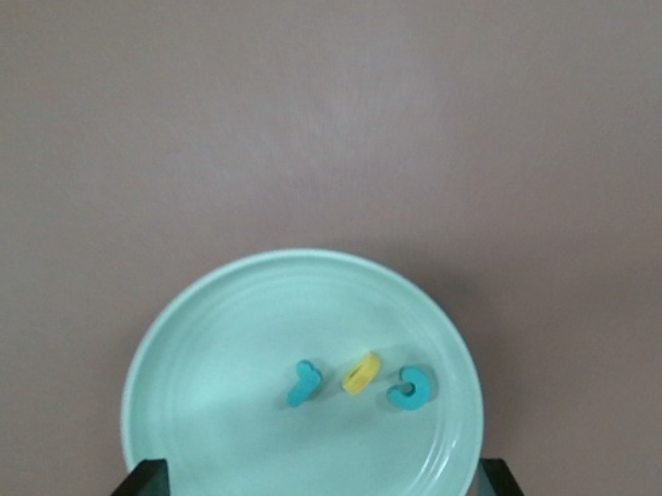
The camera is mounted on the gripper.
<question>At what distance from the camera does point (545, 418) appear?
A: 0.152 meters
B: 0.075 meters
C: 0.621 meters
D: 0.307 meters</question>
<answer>D: 0.307 meters</answer>
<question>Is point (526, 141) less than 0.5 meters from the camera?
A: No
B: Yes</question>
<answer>B: Yes</answer>
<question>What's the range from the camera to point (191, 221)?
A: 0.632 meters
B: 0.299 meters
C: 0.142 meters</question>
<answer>B: 0.299 meters</answer>
